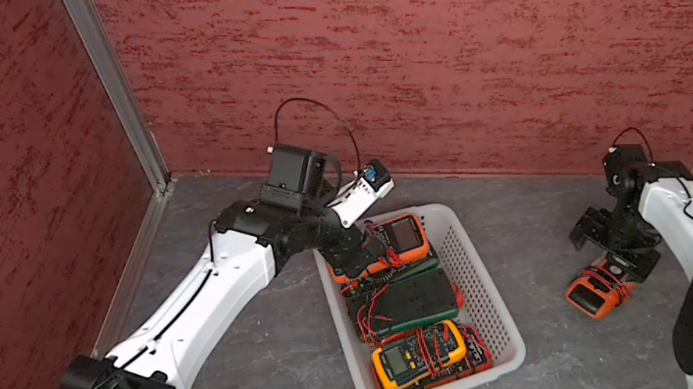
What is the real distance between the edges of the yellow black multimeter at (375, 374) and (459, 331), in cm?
14.6
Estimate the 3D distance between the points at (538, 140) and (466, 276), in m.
0.38
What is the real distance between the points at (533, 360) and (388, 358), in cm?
25.9
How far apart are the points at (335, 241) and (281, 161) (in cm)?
14.5
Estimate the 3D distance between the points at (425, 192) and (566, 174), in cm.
33.4
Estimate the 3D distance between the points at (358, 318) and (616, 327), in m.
0.47
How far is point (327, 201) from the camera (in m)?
0.72
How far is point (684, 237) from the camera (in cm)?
66.1
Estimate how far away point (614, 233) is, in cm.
87.2
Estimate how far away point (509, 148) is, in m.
1.21
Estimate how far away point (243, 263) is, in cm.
55.7
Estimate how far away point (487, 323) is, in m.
0.94
